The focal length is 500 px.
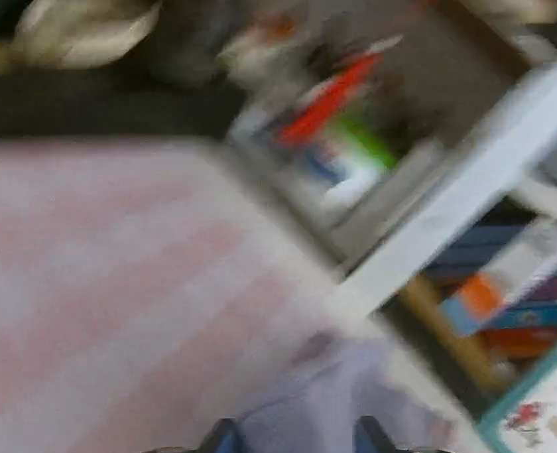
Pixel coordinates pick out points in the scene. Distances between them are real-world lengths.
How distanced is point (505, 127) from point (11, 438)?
0.416 metres

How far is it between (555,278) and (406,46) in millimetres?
407

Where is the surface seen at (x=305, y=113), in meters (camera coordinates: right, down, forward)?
(0.025, -0.112, 0.480)

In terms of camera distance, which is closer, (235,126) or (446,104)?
(235,126)

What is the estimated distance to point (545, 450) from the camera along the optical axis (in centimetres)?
40.3

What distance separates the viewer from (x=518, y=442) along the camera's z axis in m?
0.409

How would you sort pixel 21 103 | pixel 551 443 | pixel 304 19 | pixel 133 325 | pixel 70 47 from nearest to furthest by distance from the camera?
1. pixel 133 325
2. pixel 21 103
3. pixel 70 47
4. pixel 551 443
5. pixel 304 19

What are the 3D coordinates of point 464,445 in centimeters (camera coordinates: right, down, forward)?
(16.2, 18.6, 37.7)

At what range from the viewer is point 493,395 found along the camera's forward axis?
44.2 centimetres

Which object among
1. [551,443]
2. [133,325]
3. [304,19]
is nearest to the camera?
[133,325]

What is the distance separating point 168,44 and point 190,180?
0.375 ft

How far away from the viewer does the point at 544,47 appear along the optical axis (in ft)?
1.411

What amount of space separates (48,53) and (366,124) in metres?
0.400

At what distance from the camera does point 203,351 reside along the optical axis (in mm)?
250

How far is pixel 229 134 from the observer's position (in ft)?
1.811

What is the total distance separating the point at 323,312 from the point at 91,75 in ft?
0.824

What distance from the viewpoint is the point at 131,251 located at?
10.75 inches

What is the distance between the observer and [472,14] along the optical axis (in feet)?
1.596

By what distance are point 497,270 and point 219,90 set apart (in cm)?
31.0

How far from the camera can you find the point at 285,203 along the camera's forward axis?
0.525m

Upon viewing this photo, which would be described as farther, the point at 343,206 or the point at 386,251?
the point at 343,206

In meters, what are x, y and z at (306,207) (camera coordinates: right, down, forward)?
(0.029, -0.021, 0.526)

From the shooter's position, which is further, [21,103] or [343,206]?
[343,206]
